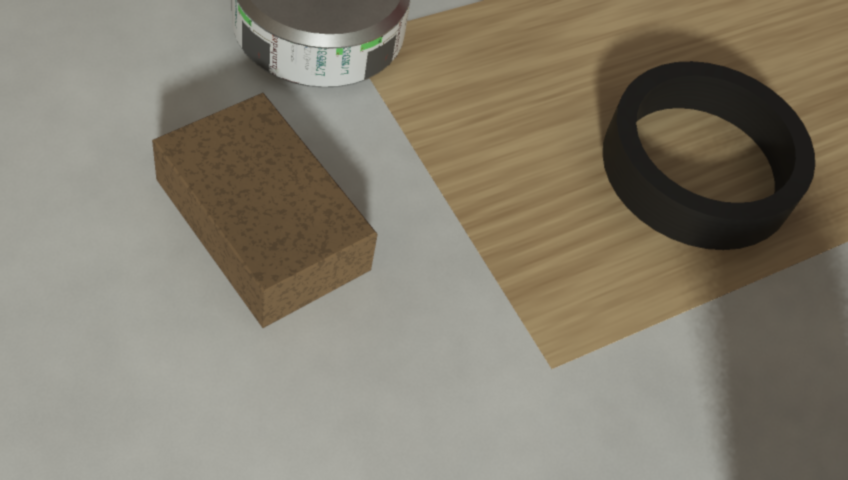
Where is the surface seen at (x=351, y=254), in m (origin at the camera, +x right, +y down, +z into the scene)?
(-0.029, 0.006, 0.429)

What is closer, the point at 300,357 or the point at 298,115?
the point at 300,357

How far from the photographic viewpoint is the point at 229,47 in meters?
0.513

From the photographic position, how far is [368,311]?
0.441 m

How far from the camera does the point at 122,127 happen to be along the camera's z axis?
0.477m

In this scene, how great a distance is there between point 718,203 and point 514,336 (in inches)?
4.37

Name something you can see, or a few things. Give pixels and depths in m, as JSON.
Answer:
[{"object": "box", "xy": [264, 208], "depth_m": 0.428}]

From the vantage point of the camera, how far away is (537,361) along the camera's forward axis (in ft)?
1.441

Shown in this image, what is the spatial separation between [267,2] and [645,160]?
0.186 m

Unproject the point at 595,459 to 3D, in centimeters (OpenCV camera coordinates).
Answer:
(6.8, 8.7, 41.8)

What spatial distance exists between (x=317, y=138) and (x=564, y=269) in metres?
0.128

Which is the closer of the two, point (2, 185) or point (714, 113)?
point (2, 185)

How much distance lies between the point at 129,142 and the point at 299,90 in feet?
0.273

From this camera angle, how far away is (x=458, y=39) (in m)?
0.538

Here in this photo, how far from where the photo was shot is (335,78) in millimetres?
497

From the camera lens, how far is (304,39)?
1.568 feet

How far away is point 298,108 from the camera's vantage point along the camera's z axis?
1.633ft
